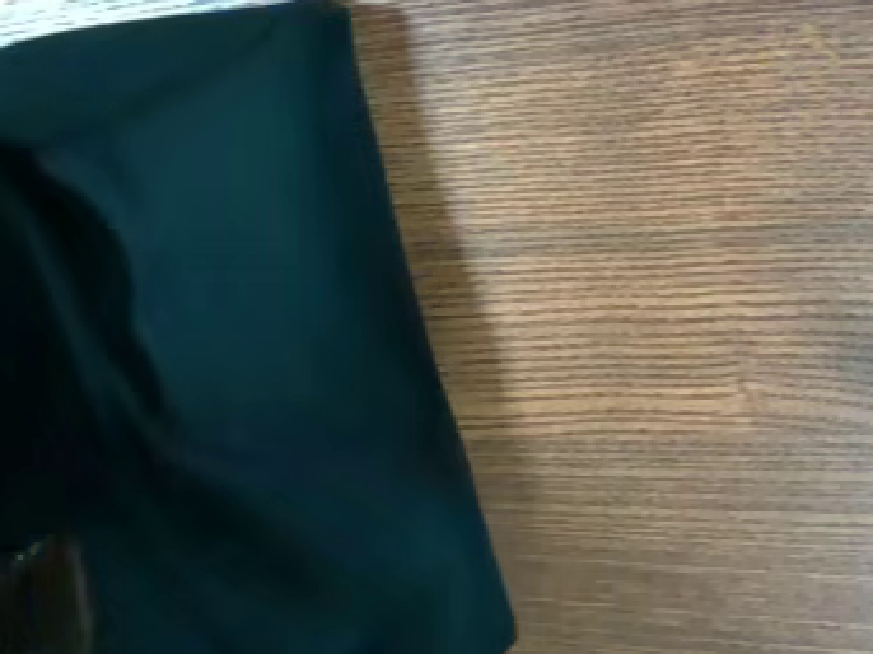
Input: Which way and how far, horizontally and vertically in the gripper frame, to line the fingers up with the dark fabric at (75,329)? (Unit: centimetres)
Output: left by 12.8 cm / down by 4.3 cm
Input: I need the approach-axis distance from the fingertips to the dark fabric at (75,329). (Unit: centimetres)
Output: roughly 14.1 cm
